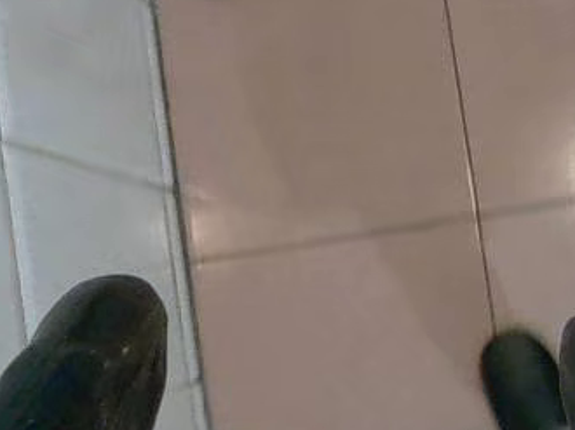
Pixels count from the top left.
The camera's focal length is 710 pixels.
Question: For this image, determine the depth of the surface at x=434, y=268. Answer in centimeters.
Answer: Around 65.3 cm

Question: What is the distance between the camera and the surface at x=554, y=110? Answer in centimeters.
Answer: Around 63.5 cm

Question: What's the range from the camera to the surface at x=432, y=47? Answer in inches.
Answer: Around 26.4 in

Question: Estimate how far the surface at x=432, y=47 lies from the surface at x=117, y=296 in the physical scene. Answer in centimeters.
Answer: Around 62.2 cm

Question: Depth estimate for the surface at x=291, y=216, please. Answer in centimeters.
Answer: Around 69.7 cm

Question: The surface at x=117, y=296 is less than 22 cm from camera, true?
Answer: Yes

